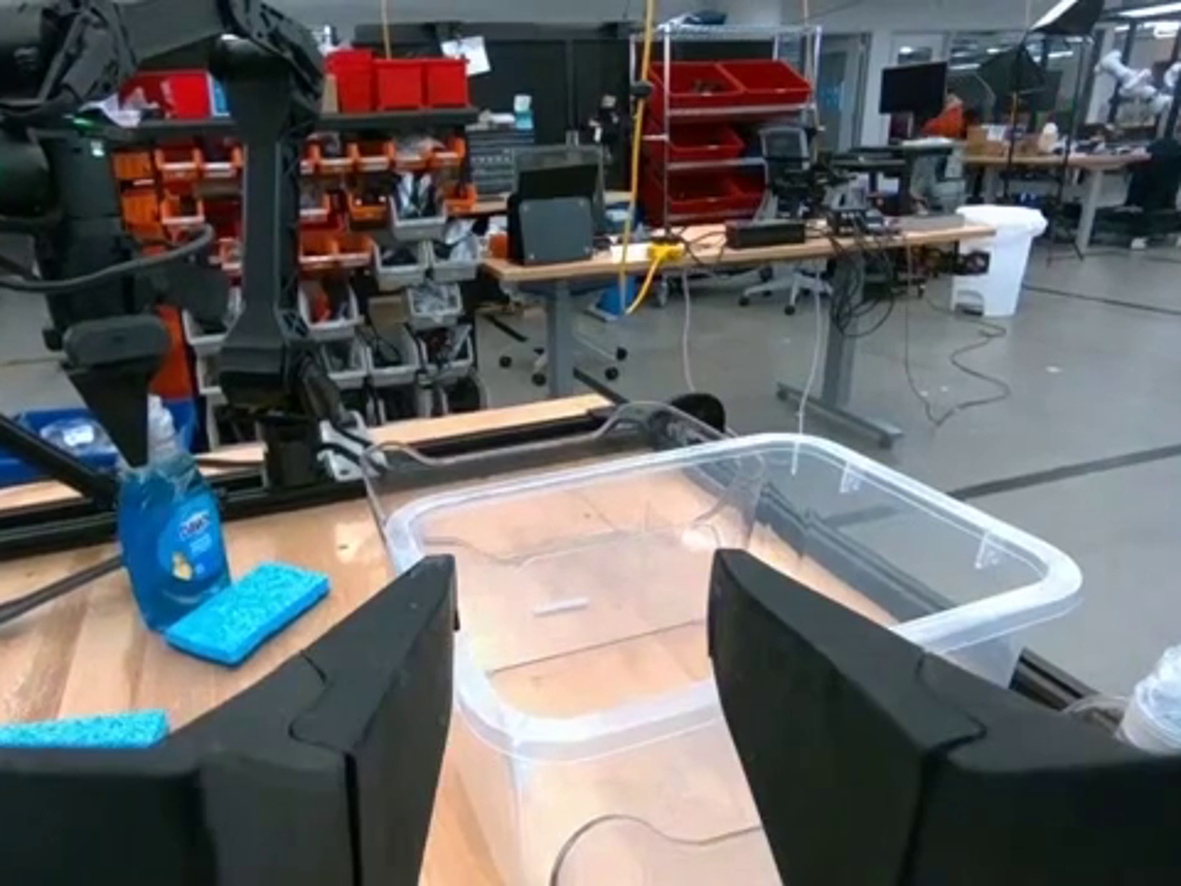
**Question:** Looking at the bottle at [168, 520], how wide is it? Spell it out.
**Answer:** six centimetres

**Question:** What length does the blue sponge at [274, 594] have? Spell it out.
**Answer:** eleven centimetres

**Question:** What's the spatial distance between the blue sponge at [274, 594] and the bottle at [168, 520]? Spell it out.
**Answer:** nine centimetres

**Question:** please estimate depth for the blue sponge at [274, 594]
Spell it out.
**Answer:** fifty-eight centimetres

